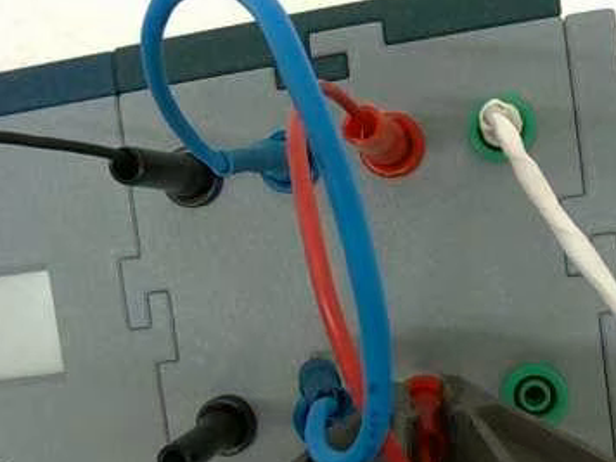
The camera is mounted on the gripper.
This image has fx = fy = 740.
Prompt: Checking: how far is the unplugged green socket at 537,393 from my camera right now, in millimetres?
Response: The depth is 153 mm.

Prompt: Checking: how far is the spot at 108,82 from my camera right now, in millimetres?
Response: The depth is 178 mm.

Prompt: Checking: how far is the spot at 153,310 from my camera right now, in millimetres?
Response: The depth is 175 mm.

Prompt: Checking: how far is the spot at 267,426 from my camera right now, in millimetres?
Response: The depth is 167 mm.

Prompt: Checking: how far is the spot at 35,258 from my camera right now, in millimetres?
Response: The depth is 182 mm.

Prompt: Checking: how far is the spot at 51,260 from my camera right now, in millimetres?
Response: The depth is 181 mm.

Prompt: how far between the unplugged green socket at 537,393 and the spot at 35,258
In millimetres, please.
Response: Estimated: 121 mm.

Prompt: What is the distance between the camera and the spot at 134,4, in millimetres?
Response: Somewhere near 268 mm.

